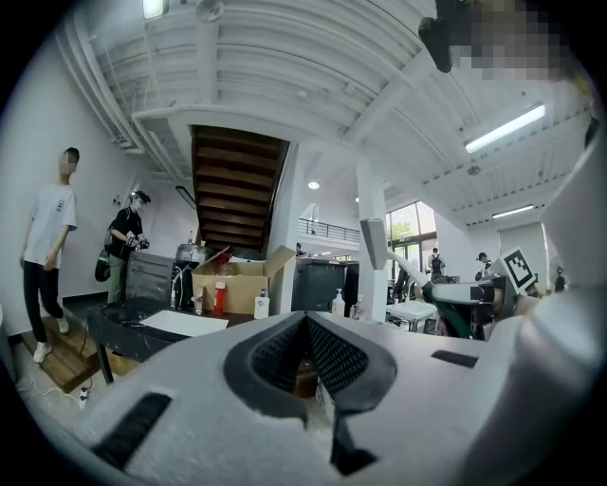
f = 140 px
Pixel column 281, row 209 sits 1.94 metres from the camera.
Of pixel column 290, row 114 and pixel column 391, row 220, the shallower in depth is pixel column 290, row 114.
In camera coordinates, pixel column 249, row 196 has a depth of 2.15 metres.
